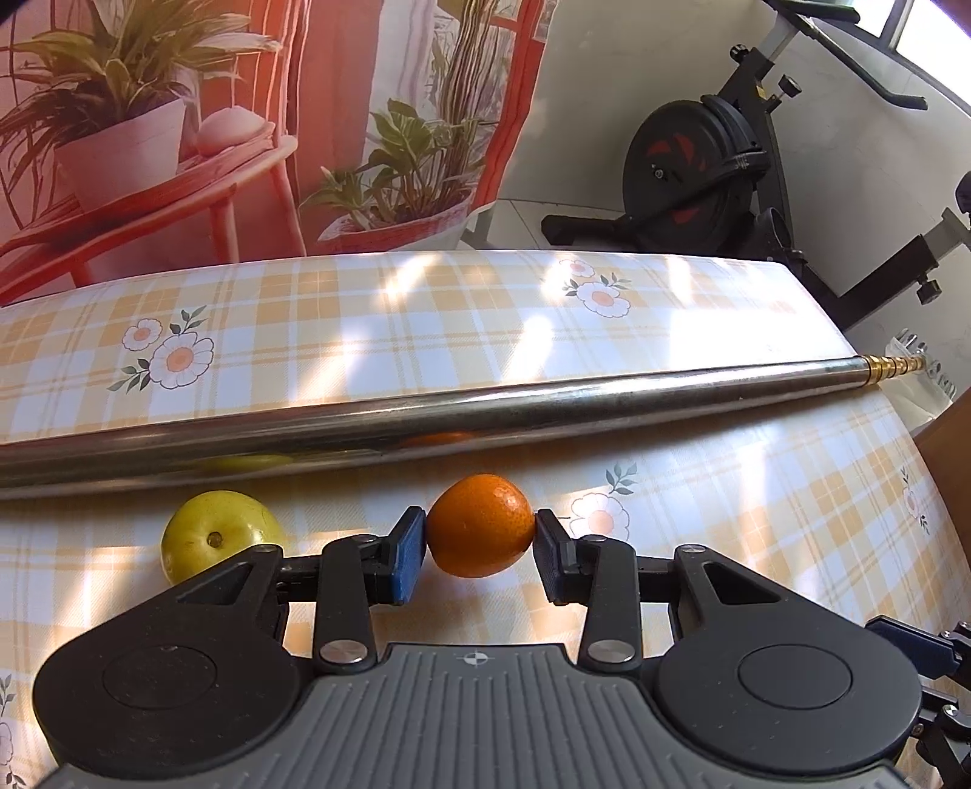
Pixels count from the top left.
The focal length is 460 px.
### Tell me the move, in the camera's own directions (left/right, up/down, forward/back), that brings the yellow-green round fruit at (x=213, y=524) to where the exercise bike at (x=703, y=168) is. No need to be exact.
right 63 centimeters; up 62 centimeters; forward 76 centimeters

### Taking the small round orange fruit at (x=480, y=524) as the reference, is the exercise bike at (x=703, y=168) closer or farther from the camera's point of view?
farther

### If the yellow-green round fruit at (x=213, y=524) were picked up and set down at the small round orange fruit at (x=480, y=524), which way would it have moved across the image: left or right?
right

